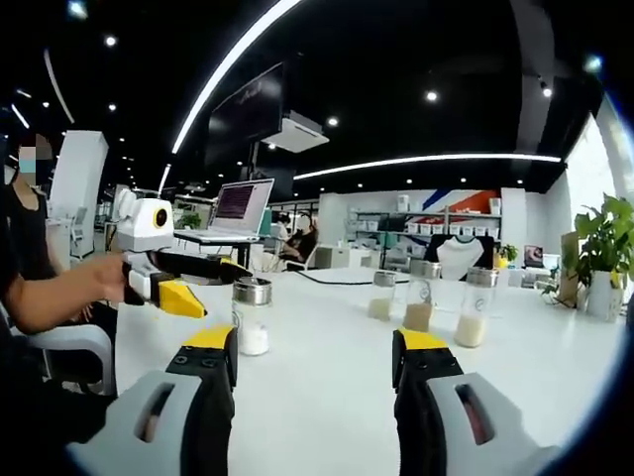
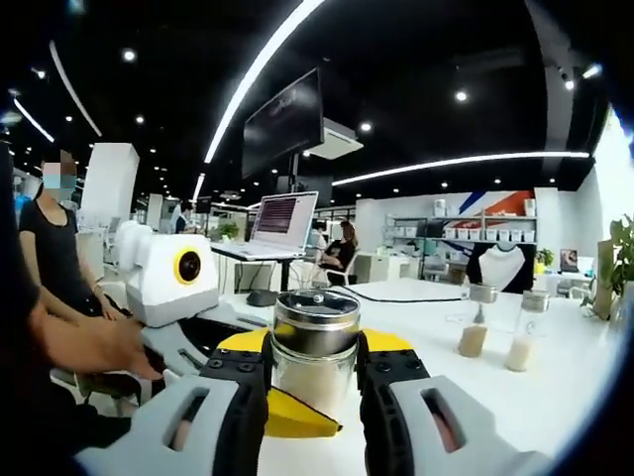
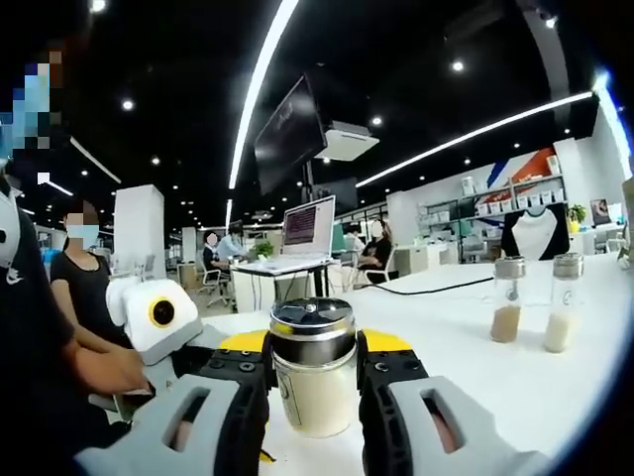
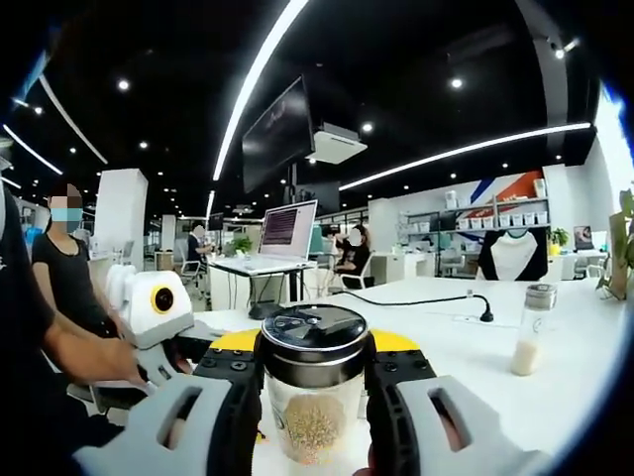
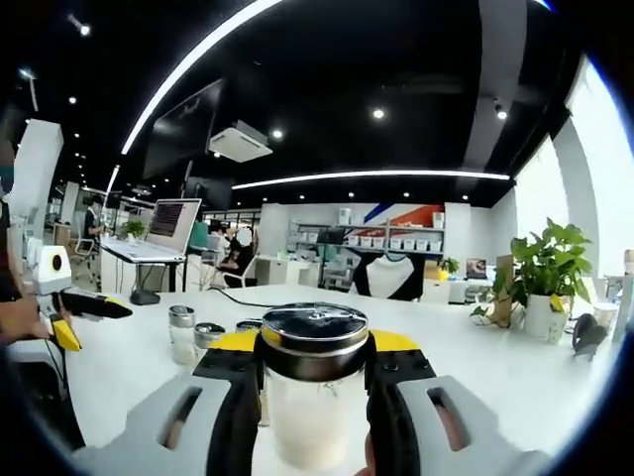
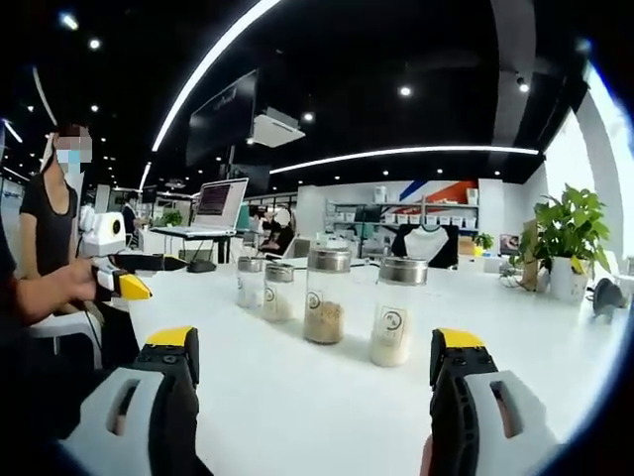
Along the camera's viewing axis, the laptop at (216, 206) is 3ft out.
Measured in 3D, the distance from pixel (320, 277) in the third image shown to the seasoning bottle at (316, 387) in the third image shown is 3ft.
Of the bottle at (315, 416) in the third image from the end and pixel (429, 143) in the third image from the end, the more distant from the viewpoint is pixel (429, 143) in the third image from the end.
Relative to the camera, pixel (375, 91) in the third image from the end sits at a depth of 7ft.
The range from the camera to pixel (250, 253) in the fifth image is 8ft.
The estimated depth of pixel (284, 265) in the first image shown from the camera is 8ft.
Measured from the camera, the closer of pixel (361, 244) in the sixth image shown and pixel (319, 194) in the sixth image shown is pixel (361, 244) in the sixth image shown.
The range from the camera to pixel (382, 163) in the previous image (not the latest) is 13ft.
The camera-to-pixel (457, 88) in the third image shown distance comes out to 6ft.
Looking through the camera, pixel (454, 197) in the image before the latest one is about 14ft away.
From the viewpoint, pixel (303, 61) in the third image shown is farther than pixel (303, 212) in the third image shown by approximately 3ft.
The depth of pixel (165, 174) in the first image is 15ft.
